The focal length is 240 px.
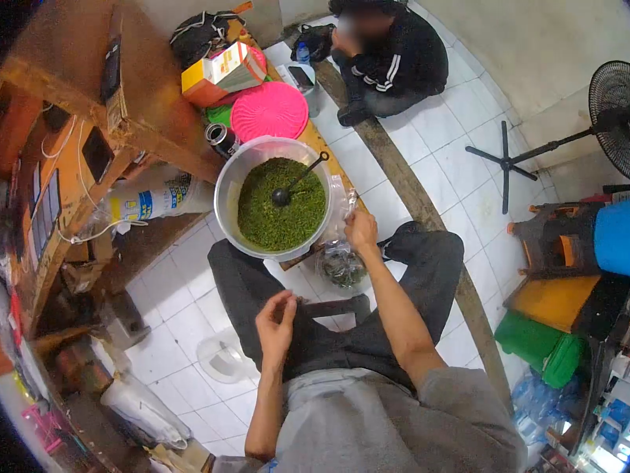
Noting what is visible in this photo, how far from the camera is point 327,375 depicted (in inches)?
17.55

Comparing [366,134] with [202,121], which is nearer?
[202,121]

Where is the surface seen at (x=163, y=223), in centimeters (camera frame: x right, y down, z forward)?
(-80.6, -6.8, 110.7)

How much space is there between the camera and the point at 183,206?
0.779 meters

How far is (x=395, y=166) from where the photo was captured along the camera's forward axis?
1.135 m

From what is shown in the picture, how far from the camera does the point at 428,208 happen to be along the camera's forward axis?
1139mm

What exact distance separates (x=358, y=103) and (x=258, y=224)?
88.0cm

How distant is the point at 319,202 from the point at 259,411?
46.8cm

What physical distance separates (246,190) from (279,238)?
163 mm

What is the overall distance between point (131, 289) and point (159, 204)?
2.749 ft

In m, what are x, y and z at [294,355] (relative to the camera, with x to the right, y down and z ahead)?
(-0.052, 0.274, 0.515)

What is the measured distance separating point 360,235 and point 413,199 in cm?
68.6

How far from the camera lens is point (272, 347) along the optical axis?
40.3 cm

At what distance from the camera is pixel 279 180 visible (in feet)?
1.899

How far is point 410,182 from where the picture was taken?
113.2 cm

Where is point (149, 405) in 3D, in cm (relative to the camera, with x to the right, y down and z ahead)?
(-116.5, 114.4, 106.1)

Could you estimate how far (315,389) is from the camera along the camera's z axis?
1.381 feet

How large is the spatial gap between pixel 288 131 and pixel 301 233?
33.8 centimetres

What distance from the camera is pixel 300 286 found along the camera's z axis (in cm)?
119.9
